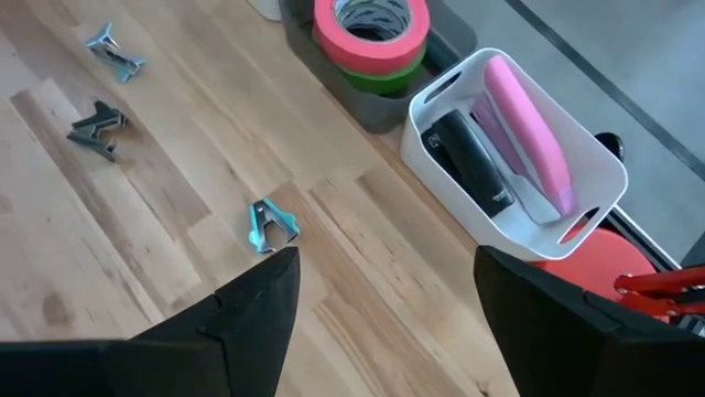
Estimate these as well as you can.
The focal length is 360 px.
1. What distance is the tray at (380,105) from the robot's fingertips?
26.0 cm.
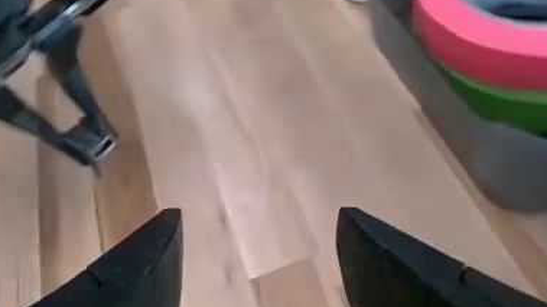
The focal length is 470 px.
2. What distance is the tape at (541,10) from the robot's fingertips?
27.8 cm.
